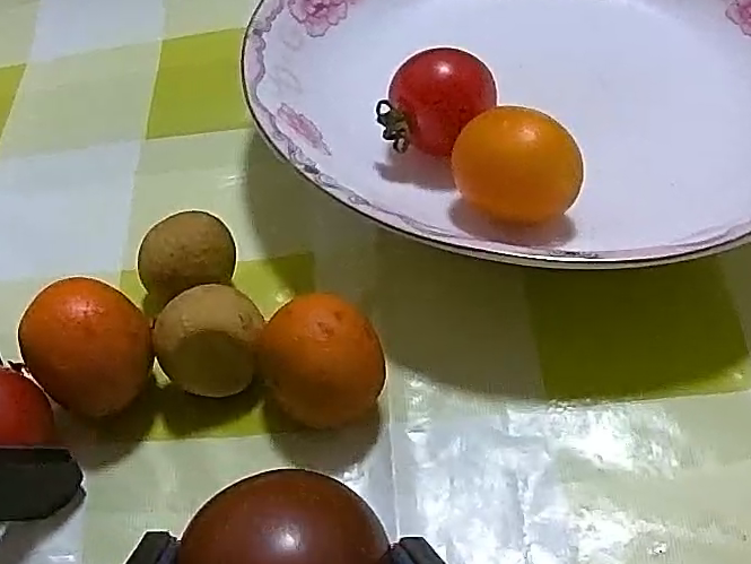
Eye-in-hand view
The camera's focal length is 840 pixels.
Which of these two is further from the camera: the smaller orange located at (321, 364), the red cherry tomato located at (441, 88)? Answer: the red cherry tomato
Measure the width of the smaller orange located at (321, 364) from the image. Answer: 27 millimeters
Using depth, how far is the smaller orange located at (321, 364) from the red cherry tomato located at (441, 88)? Answer: 88 millimeters
